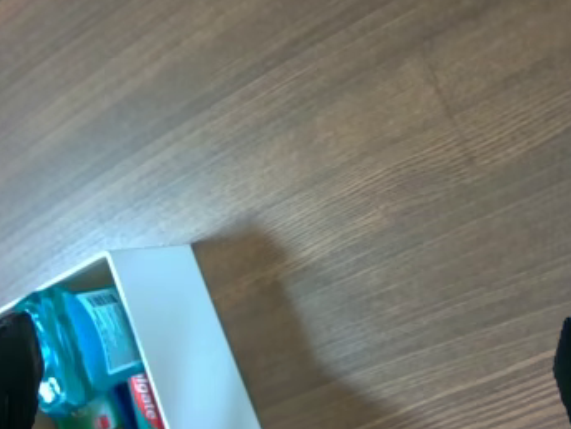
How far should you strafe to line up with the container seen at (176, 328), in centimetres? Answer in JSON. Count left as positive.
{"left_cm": 9.6}
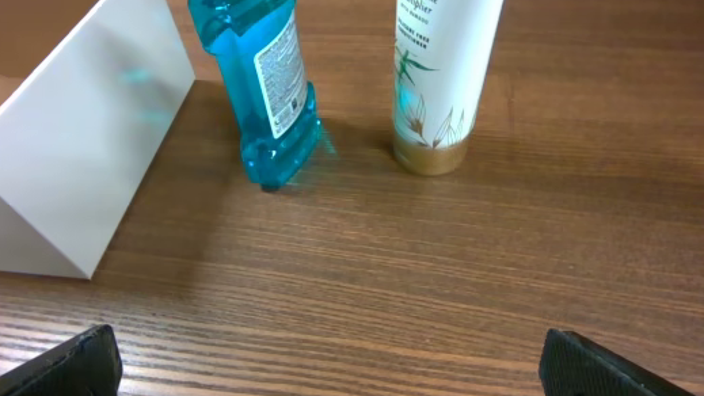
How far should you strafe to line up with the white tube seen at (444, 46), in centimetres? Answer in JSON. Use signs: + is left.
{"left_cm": -4.8}
